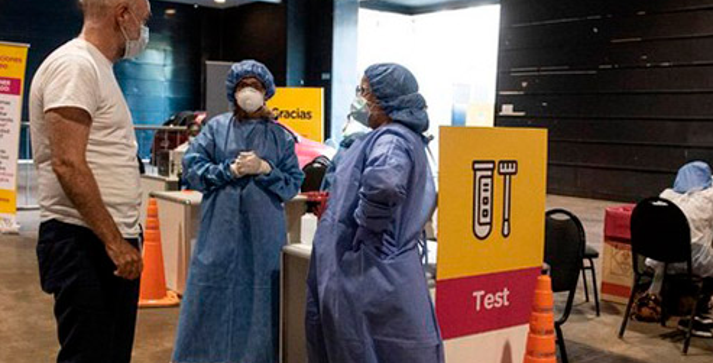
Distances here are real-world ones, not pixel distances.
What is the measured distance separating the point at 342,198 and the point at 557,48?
941 centimetres

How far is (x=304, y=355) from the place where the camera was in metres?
3.47

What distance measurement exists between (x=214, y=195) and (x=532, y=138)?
5.09 feet

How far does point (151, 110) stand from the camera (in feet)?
59.4

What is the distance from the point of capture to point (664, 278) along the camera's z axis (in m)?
4.26

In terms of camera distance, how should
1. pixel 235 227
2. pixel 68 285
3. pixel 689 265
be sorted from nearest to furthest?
pixel 68 285, pixel 235 227, pixel 689 265

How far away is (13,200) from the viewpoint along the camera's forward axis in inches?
295

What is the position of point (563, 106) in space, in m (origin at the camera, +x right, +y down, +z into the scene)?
(3.27, -1.19, 10.87)

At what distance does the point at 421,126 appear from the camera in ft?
7.75

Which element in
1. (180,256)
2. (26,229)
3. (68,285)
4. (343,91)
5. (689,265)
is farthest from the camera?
(343,91)

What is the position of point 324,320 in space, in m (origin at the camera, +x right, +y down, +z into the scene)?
(-0.10, 0.44, 2.28)

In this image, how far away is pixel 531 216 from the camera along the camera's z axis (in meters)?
2.77

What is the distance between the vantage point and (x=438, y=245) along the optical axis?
2.46 m

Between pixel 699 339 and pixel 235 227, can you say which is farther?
pixel 699 339

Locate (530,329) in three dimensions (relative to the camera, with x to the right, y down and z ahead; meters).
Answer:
(0.67, 0.57, 2.72)

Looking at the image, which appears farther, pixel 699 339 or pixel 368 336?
pixel 699 339

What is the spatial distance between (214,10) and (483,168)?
17.4 meters

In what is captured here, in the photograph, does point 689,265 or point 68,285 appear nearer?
point 68,285

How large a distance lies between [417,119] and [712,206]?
2749 mm

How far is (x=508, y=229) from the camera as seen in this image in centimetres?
269

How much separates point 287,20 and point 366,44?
190 centimetres

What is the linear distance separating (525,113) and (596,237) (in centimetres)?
433

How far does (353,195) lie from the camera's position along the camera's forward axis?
7.43ft
